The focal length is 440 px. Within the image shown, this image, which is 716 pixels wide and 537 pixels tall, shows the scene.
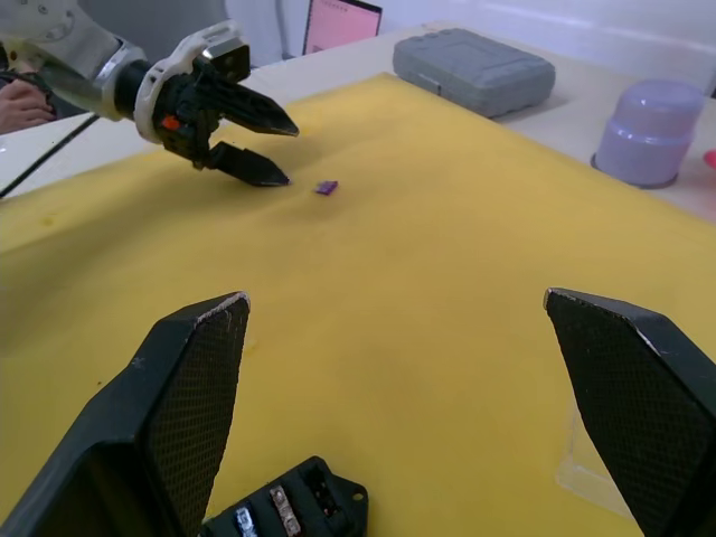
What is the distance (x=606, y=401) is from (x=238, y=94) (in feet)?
1.148

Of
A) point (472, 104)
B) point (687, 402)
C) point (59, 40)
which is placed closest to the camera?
point (687, 402)

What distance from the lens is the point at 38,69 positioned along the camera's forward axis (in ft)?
1.155

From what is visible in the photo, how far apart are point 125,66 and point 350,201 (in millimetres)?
210

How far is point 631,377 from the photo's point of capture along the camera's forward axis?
0.072m

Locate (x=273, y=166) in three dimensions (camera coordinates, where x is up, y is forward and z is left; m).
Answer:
(0.093, 0.399, 0.075)

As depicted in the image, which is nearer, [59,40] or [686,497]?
[686,497]

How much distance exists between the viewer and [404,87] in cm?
55.6

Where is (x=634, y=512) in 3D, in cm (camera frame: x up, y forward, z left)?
(-3.9, 7.3, -4.5)

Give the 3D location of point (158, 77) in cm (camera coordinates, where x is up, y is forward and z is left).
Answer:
(14.9, 34.2, 15.3)

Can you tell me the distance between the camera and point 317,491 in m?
0.180

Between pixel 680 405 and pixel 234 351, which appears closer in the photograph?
pixel 680 405

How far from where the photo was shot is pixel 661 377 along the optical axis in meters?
0.066

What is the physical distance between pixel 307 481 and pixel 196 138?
276 millimetres

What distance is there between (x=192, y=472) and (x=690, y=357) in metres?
0.077

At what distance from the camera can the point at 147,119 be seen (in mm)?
348

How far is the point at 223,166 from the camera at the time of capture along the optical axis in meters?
0.381

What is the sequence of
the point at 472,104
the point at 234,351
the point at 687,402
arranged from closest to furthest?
1. the point at 687,402
2. the point at 234,351
3. the point at 472,104

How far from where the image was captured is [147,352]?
68 millimetres

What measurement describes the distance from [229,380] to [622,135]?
18.64 inches

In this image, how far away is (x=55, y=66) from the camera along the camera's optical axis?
1.149 ft

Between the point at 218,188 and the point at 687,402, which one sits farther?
the point at 218,188

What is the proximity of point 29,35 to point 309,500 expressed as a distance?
36.5 centimetres
